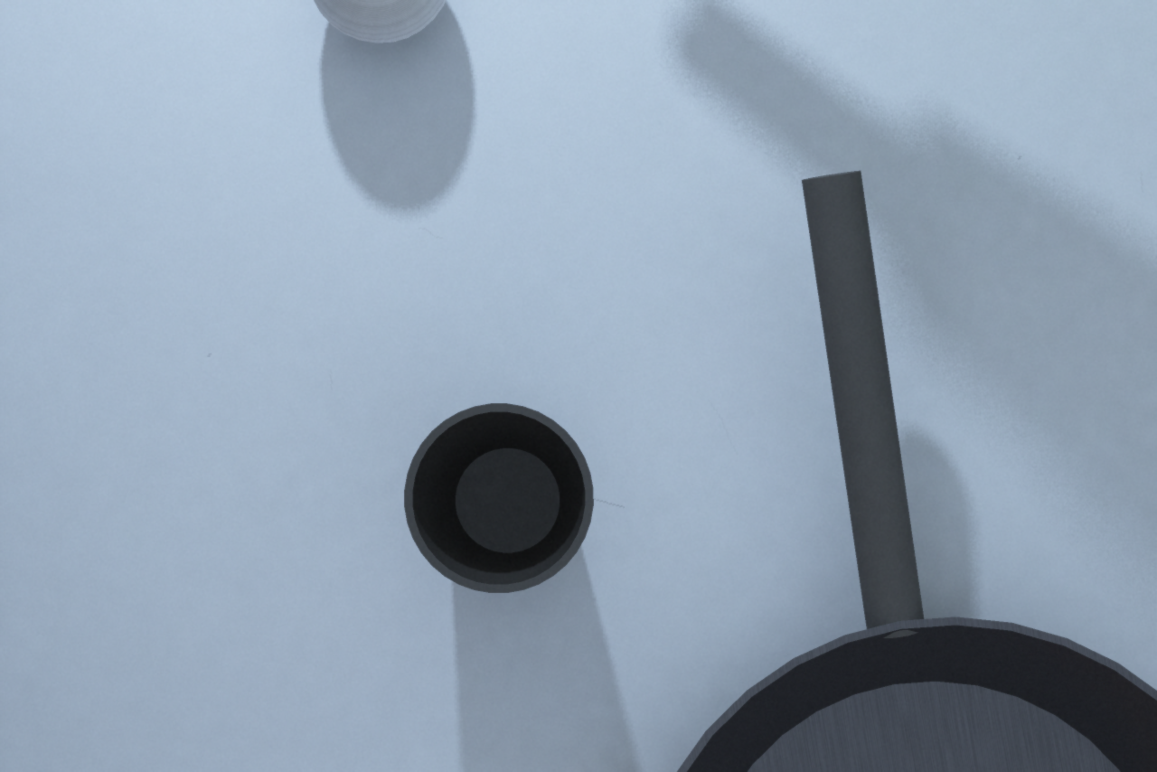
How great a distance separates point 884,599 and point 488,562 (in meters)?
0.148

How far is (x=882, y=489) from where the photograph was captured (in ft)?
2.338

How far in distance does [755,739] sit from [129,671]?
0.806 feet

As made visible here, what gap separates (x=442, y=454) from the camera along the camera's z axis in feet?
2.334

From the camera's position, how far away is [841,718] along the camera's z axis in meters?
0.756

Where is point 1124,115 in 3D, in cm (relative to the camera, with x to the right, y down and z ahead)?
(21.9, -10.8, 77.7)

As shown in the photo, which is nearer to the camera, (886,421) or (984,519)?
(886,421)

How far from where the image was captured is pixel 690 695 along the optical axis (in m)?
0.761

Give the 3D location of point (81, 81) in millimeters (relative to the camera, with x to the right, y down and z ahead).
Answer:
(-199, -122, 779)

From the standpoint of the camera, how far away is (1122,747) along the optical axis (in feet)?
2.444

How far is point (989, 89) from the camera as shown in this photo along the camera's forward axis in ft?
2.551

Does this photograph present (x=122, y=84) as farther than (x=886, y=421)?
Yes

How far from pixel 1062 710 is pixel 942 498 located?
94 mm

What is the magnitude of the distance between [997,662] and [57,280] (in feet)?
1.302

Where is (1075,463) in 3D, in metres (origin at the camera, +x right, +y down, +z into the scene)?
(0.196, 0.031, 0.767)

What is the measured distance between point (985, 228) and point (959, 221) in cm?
1.1

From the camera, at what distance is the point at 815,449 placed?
0.768 meters

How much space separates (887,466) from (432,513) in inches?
6.62

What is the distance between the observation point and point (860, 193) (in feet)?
2.312

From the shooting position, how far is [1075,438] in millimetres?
768
